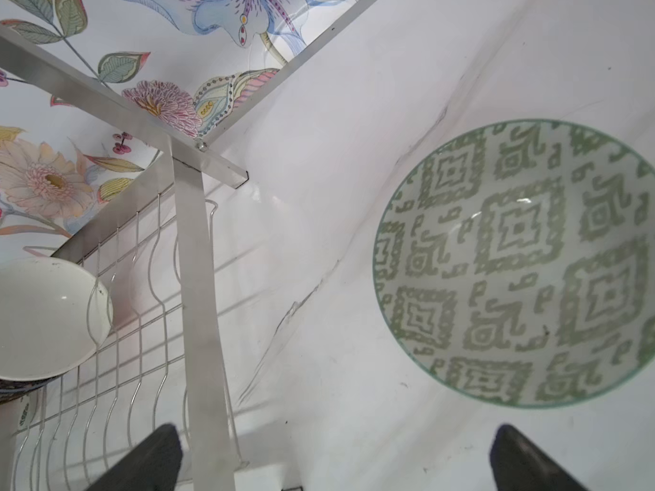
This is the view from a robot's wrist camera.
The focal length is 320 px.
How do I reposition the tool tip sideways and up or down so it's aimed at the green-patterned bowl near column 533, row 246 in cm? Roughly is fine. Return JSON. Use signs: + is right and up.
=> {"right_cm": 11, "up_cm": 1}
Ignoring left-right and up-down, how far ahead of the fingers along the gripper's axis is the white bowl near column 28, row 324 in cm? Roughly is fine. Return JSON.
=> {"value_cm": 19}
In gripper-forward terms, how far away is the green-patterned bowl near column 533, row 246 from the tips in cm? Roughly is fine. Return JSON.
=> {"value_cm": 11}
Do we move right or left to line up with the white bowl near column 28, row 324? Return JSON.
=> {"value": "left"}
